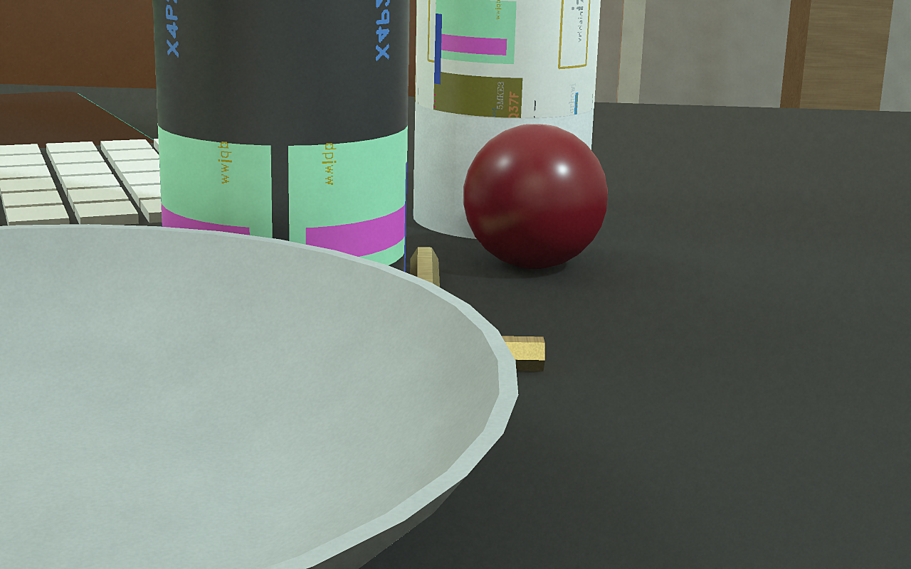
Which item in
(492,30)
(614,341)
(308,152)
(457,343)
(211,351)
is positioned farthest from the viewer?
(492,30)

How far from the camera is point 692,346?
0.318 meters

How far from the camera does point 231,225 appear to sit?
0.972 feet

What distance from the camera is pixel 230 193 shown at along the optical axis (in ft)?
0.965

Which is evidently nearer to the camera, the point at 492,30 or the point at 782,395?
the point at 782,395

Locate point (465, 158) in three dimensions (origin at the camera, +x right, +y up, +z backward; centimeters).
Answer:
(0.3, 4.0, -40.5)

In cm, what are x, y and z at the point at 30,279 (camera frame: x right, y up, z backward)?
(-9.5, 0.1, -28.3)

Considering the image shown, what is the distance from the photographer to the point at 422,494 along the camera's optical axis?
0.544 ft

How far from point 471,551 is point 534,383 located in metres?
0.080

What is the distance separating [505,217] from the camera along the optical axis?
359 mm

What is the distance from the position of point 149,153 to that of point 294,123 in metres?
0.170

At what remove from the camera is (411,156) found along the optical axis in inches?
21.06

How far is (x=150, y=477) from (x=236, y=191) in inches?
3.33

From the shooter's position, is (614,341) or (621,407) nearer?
(621,407)

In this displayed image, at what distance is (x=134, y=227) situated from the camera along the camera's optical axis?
0.953 ft

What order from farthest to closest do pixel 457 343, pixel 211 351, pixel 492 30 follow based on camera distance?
pixel 492 30, pixel 211 351, pixel 457 343

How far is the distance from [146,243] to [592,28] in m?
0.179

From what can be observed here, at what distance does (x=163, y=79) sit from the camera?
0.300m

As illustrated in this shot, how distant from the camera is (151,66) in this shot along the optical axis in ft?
12.368

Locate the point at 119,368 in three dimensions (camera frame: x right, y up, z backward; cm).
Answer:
(-7.2, -1.8, -27.0)

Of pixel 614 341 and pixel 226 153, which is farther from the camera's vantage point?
pixel 614 341

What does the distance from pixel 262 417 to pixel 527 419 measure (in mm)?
57

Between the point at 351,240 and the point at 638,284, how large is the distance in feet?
0.334
